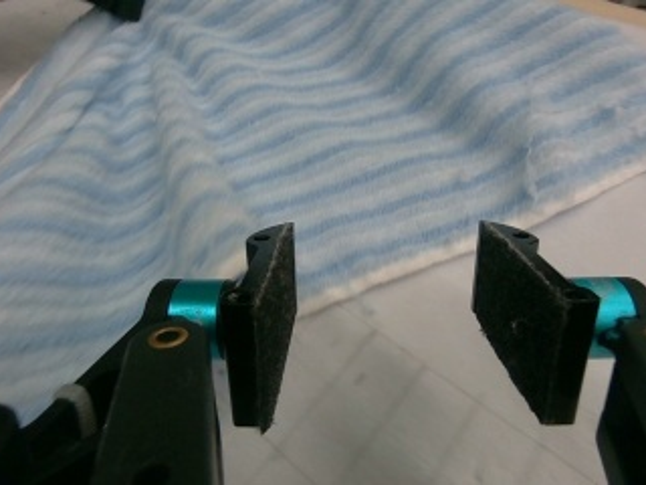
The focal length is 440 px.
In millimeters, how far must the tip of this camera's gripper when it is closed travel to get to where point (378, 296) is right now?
44

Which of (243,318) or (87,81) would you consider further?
(87,81)

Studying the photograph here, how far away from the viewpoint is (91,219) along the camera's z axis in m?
0.182

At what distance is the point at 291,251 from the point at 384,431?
0.196ft

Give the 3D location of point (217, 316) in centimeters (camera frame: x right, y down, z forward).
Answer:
(-1.8, 1.3, 7.7)

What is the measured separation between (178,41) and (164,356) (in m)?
0.250

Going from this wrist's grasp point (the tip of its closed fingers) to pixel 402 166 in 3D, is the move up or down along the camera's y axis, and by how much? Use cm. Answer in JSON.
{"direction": "up", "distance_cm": 4.2}

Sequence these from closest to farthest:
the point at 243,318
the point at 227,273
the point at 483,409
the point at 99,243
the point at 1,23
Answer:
the point at 243,318 → the point at 483,409 → the point at 227,273 → the point at 99,243 → the point at 1,23

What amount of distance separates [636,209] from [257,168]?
0.161 metres

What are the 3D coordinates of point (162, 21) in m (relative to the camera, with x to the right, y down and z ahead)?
(-0.100, -0.138, 0.275)

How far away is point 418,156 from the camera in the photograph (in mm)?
197

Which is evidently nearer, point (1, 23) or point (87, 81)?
point (87, 81)

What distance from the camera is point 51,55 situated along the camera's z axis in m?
0.270

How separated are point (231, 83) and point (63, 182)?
9.8 centimetres

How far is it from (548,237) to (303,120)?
12.4 cm

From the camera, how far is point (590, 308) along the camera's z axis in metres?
0.066

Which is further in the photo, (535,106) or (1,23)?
(1,23)

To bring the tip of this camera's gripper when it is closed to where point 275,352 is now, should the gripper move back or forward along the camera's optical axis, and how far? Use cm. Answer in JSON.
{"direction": "back", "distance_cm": 2.7}

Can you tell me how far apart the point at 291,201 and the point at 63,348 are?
97mm

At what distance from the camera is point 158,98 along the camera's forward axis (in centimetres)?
23.5

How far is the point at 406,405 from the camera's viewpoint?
0.131 metres

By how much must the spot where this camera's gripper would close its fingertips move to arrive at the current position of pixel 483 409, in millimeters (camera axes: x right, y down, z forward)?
(35, 41, 17)

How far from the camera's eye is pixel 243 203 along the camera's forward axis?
18.3 cm

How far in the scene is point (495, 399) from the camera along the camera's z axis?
131mm

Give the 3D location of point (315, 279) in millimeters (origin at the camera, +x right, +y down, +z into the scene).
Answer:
(-2, 14, 159)

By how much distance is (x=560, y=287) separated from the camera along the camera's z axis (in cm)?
7.1

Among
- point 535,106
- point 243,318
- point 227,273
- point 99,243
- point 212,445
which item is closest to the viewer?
point 212,445
